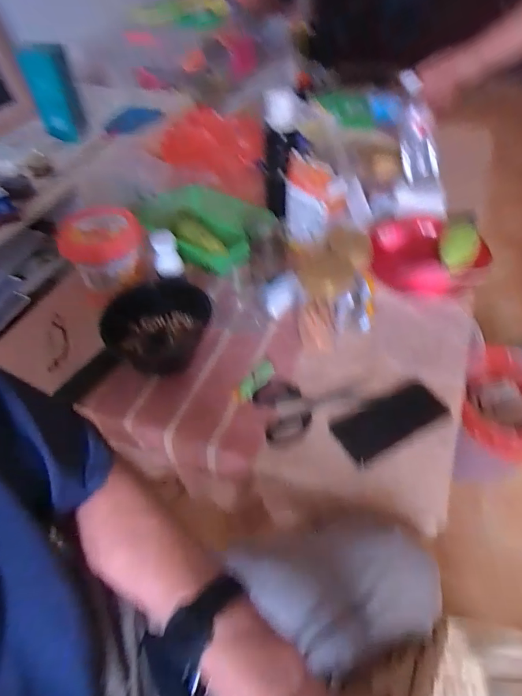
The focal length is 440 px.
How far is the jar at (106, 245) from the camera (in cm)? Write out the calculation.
Opposite edges: (55, 238), (145, 238)
Actual size across the line of sight ≈ 15.9 cm
Size in pixels = 145 - 55 = 90 px
Distance from the camera = focal length × actual size / size in pixels = 440 × 15.9 / 90 = 77.7 cm
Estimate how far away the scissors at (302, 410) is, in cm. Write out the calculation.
Opposite edges: (269, 442), (352, 386)
Actual size across the line of sight ≈ 14.7 cm
Size in pixels = √((352 - 269)² + (442 - 386)²) = 100 px
Distance from the camera = focal length × actual size / size in pixels = 440 × 14.7 / 100 = 64.7 cm
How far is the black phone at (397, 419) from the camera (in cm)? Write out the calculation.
Opposite edges: (341, 447), (433, 393)
Actual size across the line of sight ≈ 14.6 cm
Size in pixels = √((433 - 341)² + (447 - 393)²) = 107 px
Distance from the camera = focal length × actual size / size in pixels = 440 × 14.6 / 107 = 60.0 cm
